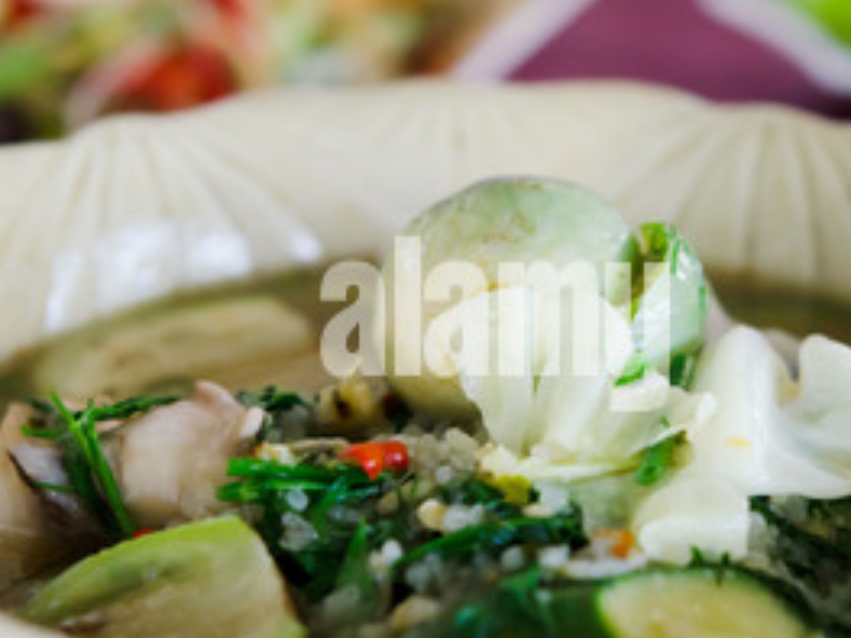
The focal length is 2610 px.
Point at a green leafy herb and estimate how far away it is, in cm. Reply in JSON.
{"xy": [92, 455], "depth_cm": 37.5}
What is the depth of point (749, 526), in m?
0.347
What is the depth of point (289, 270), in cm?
46.9
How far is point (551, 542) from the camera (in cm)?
34.3
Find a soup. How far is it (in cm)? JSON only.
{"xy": [522, 506], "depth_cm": 35.0}
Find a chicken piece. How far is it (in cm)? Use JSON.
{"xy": [14, 503], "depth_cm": 38.0}
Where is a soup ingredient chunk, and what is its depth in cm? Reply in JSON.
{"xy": [179, 600], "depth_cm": 33.9}
